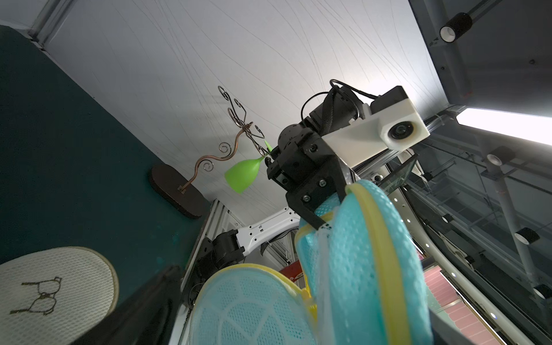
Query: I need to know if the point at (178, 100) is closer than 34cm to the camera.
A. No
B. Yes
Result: A
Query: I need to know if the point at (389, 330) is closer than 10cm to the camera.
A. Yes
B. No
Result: A
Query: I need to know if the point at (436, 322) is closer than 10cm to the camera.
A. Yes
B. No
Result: A
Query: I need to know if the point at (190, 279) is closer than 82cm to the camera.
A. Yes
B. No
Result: A
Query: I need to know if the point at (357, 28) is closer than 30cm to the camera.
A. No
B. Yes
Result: A
